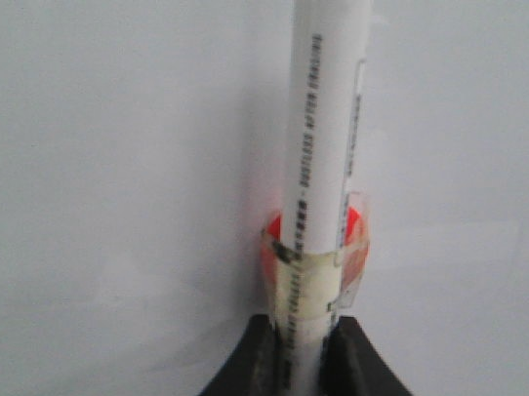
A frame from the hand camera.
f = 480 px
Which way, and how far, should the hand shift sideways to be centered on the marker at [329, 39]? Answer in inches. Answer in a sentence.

I'd say 0.2 inches to the right.

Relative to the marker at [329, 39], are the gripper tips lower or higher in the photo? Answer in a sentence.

In the photo, the gripper tips appear lower than the marker at [329, 39].

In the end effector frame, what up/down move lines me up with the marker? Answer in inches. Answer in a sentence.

Moving 2.8 inches up aligns it.

